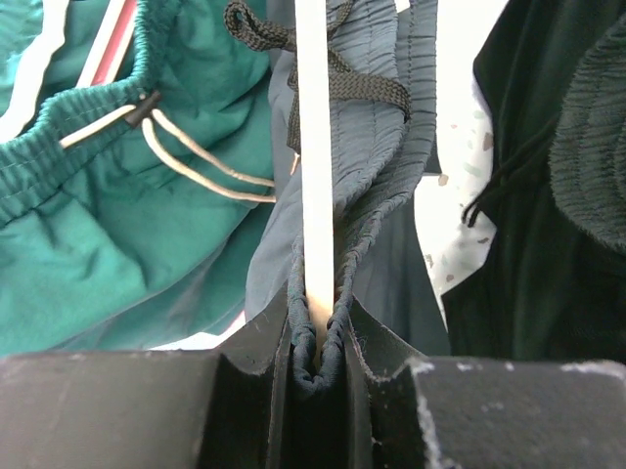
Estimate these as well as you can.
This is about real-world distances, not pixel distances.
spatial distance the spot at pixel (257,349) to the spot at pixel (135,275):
0.19 metres
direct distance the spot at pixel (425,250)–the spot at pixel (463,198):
0.09 metres
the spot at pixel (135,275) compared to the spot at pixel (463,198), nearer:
The spot at pixel (135,275)
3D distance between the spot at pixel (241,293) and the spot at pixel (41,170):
0.29 metres
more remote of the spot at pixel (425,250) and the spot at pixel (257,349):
The spot at pixel (425,250)
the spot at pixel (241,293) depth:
0.45 metres
